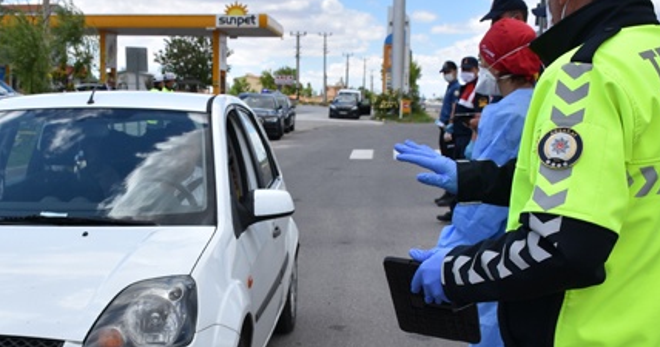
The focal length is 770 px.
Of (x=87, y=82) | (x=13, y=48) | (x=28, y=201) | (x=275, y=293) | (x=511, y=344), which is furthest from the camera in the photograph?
(x=87, y=82)

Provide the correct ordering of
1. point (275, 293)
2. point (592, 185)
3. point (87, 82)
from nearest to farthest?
point (592, 185) < point (275, 293) < point (87, 82)

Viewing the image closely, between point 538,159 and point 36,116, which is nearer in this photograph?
point 538,159

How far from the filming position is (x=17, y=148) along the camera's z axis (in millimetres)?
3976

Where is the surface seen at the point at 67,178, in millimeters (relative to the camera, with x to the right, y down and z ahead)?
(-1287, 24, 3706)

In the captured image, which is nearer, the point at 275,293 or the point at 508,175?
the point at 508,175

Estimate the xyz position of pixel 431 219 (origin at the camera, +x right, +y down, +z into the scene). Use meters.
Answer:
(1.27, 0.58, 9.86)

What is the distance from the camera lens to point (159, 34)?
4845 centimetres

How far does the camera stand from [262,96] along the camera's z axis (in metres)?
27.3

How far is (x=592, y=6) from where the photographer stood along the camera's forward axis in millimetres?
1665

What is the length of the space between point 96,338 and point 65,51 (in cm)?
1786

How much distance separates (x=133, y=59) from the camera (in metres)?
20.5

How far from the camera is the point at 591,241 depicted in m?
1.46

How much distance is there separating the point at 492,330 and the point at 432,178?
74cm

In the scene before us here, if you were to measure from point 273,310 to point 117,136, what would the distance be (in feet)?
4.20

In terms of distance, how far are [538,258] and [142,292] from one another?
175cm

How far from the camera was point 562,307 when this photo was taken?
160 cm

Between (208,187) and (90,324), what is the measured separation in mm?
1123

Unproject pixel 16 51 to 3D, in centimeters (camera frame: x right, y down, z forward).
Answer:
(-674, -261, 1611)

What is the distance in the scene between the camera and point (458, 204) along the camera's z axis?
120 inches

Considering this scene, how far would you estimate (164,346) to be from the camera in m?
2.77

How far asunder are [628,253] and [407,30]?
47308mm
